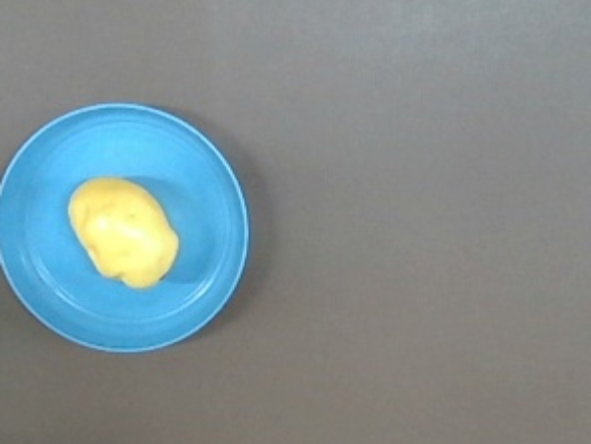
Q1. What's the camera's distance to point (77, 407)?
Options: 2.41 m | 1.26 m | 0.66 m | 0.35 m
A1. 0.66 m

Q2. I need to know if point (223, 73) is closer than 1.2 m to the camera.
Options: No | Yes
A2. Yes

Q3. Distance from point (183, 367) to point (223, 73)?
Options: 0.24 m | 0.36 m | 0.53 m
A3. 0.24 m

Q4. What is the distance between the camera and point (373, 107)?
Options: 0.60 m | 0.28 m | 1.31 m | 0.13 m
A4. 0.60 m

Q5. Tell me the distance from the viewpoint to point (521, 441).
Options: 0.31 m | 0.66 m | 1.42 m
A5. 0.66 m

